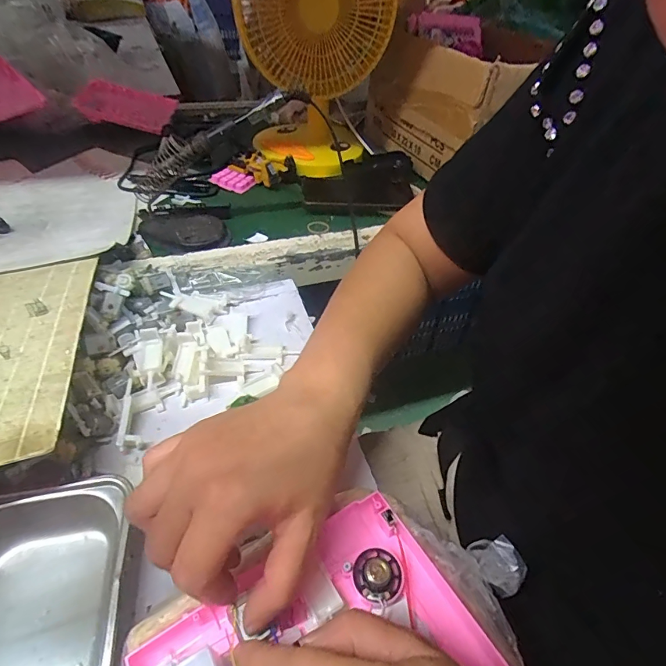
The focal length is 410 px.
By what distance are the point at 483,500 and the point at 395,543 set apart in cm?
12.2

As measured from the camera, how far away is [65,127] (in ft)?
2.379

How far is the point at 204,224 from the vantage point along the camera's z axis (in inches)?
21.45

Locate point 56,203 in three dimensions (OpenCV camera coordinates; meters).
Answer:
(-0.383, -0.180, 0.570)

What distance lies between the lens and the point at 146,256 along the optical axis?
486mm

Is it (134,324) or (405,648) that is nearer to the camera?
(405,648)

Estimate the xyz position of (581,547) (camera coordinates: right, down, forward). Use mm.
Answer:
(180, 155, 297)

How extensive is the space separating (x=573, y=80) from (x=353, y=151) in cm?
54.2

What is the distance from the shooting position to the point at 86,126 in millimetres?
740

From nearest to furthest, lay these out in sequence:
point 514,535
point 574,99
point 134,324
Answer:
1. point 574,99
2. point 514,535
3. point 134,324

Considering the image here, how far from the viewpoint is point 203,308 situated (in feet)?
1.407

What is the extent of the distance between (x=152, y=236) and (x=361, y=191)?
0.330 meters

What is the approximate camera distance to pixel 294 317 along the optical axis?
17.52 inches

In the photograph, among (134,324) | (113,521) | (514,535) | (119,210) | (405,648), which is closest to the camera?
(405,648)

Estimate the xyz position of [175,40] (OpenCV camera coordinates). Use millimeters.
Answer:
(-561, -1043, 1467)

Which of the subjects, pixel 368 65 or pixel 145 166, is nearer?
pixel 368 65

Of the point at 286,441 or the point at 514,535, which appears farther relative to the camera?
the point at 514,535

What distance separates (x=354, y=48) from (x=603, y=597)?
2.237 feet

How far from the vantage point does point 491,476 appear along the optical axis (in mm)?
349

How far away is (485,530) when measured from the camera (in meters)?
0.334

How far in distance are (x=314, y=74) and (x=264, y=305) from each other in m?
0.368

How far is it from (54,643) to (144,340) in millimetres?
222

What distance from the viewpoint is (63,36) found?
79.0cm
